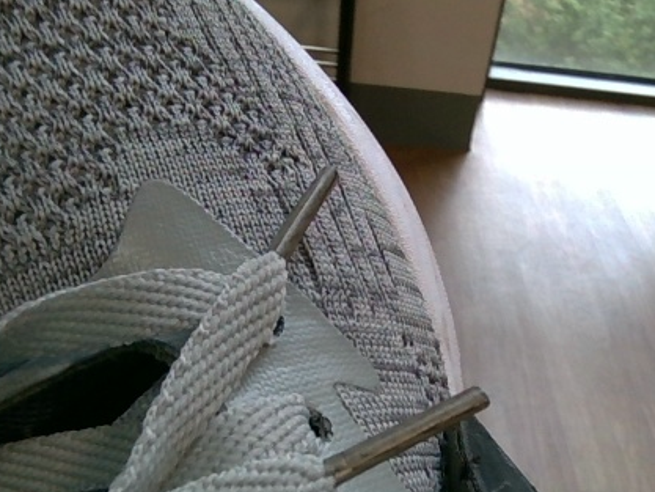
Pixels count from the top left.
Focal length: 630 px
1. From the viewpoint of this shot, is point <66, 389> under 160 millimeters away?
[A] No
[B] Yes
B
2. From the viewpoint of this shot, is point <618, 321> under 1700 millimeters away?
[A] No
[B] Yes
B
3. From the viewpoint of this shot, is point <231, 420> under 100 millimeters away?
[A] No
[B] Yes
B
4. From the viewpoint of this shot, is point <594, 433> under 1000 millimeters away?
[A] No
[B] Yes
B
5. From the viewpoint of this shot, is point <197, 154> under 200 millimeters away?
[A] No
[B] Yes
B
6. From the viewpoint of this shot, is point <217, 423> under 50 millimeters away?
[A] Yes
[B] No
B
